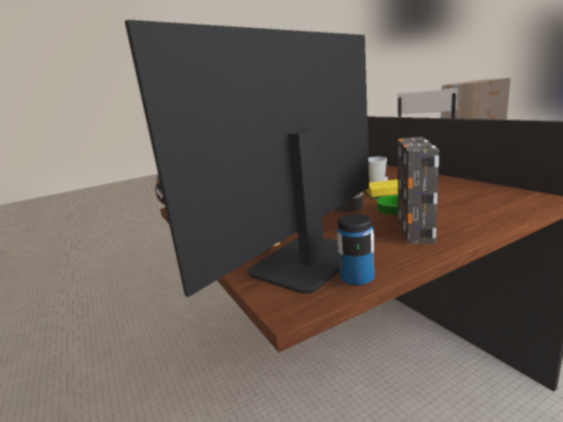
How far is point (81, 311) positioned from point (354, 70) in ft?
5.999

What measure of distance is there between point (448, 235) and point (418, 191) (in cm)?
15.1

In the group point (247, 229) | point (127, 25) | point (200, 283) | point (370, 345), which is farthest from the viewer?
point (370, 345)

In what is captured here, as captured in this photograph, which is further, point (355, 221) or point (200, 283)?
point (355, 221)

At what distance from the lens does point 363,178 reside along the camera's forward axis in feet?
3.111

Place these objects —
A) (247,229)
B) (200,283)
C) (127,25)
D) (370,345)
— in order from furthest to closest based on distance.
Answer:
1. (370,345)
2. (247,229)
3. (200,283)
4. (127,25)

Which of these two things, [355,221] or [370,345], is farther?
[370,345]

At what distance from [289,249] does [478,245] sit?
0.406m

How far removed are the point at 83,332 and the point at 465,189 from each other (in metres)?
1.747

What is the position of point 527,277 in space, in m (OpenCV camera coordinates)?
(0.765, 0.207, 1.141)

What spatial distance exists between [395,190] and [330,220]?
268 millimetres

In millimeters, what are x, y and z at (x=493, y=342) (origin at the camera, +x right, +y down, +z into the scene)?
(757, 468, 1306)

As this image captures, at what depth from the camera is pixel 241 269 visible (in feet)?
2.604

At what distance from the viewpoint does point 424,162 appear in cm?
75.8

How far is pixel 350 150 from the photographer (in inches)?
34.50

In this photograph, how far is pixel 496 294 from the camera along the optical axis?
1250mm

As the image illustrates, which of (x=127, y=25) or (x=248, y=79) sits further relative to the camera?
(x=248, y=79)

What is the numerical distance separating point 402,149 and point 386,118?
707 mm

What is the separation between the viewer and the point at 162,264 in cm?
236.0

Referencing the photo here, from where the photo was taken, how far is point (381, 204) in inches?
40.25

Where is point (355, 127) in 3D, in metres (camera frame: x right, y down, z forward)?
(0.179, -0.200, 0.882)

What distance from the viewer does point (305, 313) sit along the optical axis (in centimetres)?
61.8

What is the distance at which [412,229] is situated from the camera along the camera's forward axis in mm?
811
